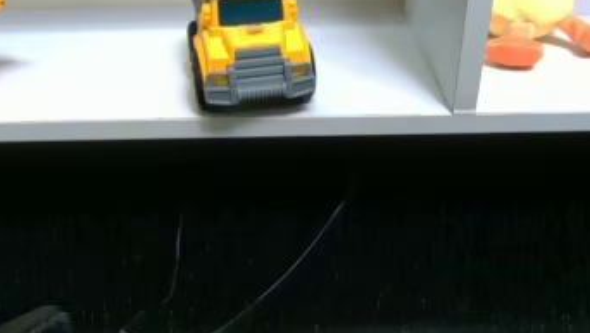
Subtracting the depth of the surface at [282, 61] from that of the surface at [307, 218] gives 0.104 meters.
Taking depth into account, the surface at [282, 61] and the surface at [285, 59] are 0.002 meters apart.
From where the picture was taken, the surface at [414, 214] is about 0.370 meters away.
